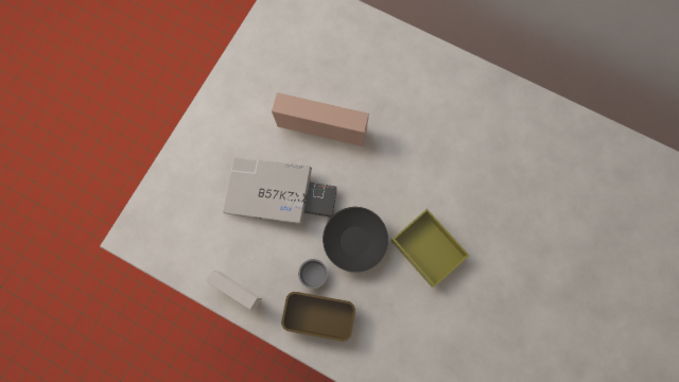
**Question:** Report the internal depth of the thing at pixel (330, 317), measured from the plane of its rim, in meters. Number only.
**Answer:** 0.036

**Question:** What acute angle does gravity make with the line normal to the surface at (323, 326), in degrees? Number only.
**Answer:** 0

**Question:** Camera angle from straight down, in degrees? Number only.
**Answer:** 12

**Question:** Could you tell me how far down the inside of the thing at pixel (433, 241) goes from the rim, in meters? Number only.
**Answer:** 0.027

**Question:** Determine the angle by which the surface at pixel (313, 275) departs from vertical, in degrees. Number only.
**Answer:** 90

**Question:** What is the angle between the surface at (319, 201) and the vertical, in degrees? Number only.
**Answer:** 90

